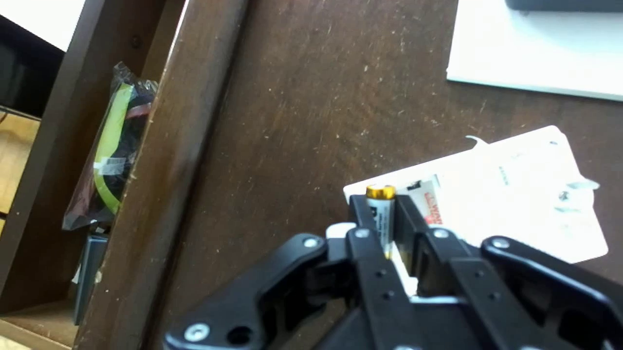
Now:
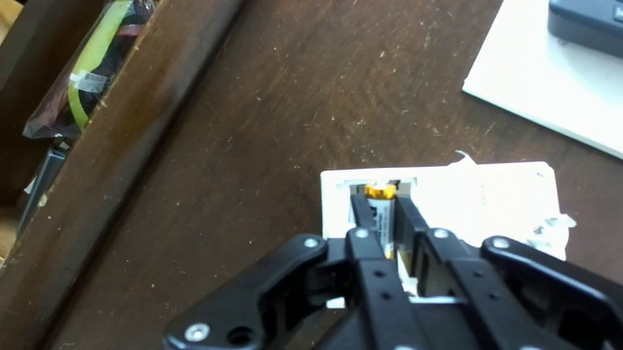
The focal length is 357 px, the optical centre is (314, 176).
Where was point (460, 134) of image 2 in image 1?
[458, 119]
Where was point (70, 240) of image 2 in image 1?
[129, 308]
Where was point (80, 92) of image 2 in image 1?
[104, 177]
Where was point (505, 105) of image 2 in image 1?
[490, 82]
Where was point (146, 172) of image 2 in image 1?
[182, 229]
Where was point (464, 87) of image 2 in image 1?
[448, 76]
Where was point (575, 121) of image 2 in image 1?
[559, 78]
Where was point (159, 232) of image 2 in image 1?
[206, 281]
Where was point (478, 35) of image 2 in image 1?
[446, 28]
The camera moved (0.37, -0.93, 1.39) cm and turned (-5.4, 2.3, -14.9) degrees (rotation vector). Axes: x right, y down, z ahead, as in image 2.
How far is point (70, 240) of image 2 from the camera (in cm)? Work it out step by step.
Match in image 1: (129, 308)
Lens distortion: small
Without the rotation = (129, 308) rotated by (5.4, -2.3, 14.9) degrees = (92, 221)
Shift in x = 92 − 70 = 22 px
Pixels from centre = 92 − 314 = -222 px
Depth = (focal length × move right − pixels from centre × move ahead) ÷ shift = (357 × 0.37 − (-222) × 1.39) ÷ 22 = (132.09 − (-308.58)) ÷ 22 = 440.67 ÷ 22 = 20.0 cm
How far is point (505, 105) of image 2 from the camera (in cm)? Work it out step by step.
Match in image 1: (490, 82)
Lens distortion: small
Without the rotation = (490, 82) rotated by (5.4, -2.3, 14.9) degrees = (499, 95)
Shift in y = 95 − 105 = -10 px
Pixels from centre = 95 − 176 = -81 px
Depth = (focal length × move down − pixels from centre × move ahead) ÷ shift = (357 × (-0.93) − (-81) × 1.39) ÷ (-10) = (-332.01 − (-112.59)) ÷ (-10) = -219.42 ÷ (-10) = 21.9 cm
